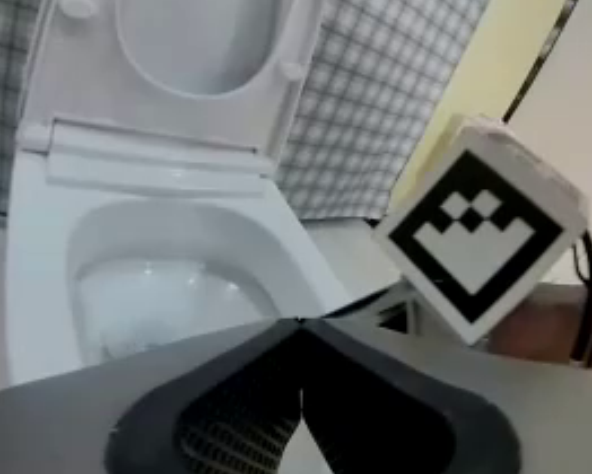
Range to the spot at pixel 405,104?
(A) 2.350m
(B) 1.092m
(B)

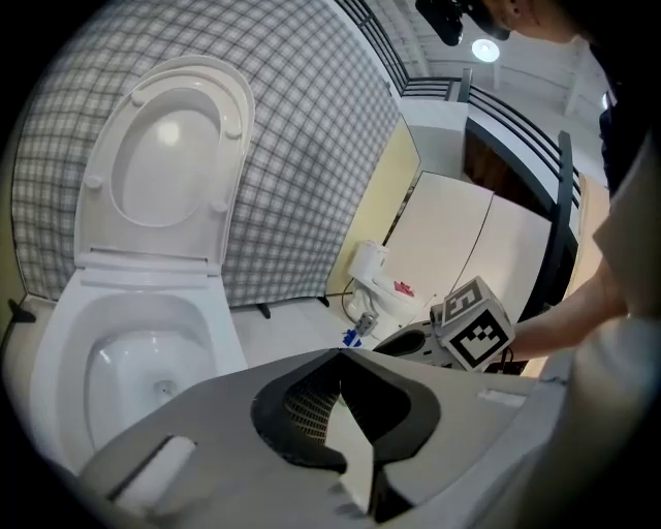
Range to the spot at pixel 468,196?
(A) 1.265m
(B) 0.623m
(A)

